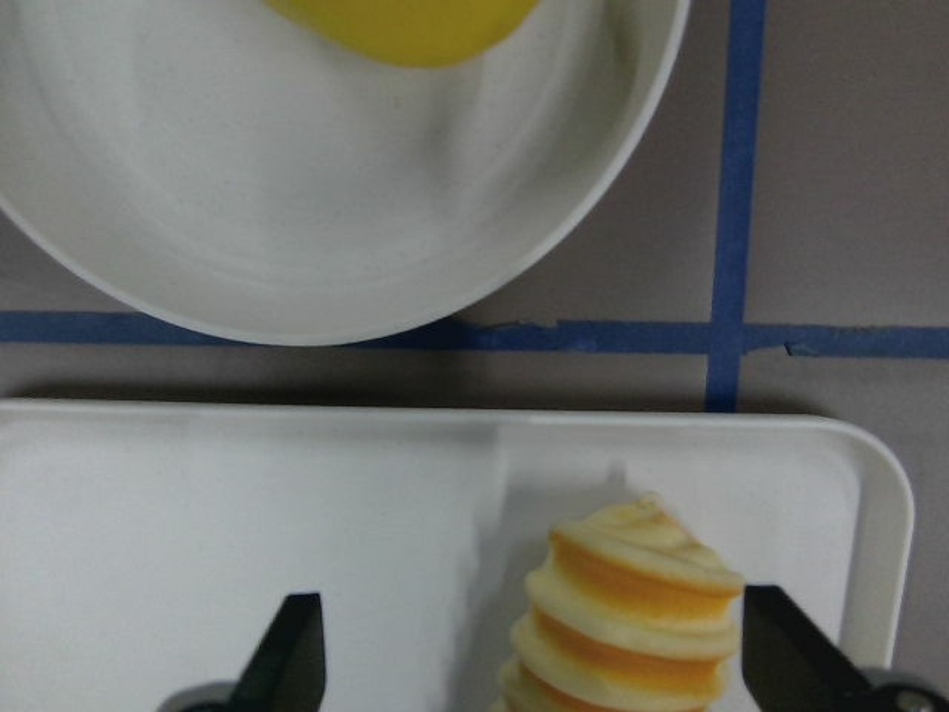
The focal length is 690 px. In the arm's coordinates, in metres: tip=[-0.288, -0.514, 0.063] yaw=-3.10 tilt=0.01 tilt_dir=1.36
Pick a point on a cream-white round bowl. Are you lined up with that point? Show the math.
Cream-white round bowl: pixel (261, 184)
Going straight down, the gripper lands at: (515, 511)
Offset right in the picture ≈ -0.073 m
Offset up in the picture ≈ 0.103 m
Picture right, in the arm's axes = (cos(yaw), sin(yaw)) = (cos(-3.10), sin(-3.10)) = (-0.999, -0.042)
Picture up, in the arm's axes = (-sin(yaw), cos(yaw)) = (0.042, -0.999)
Move = offset right × picture right + offset up × picture up = -0.073 × (-0.999, -0.042) + 0.103 × (0.042, -0.999) = (0.077, -0.100) m
Target = tip + move = (-0.288, -0.514) + (0.077, -0.100) = (-0.211, -0.614) m
Distance to move = √(0.077² + (-0.100)²) = 0.126 m
Lined up (within 0.02 m)? 0.126 ≥ 0.02, so no
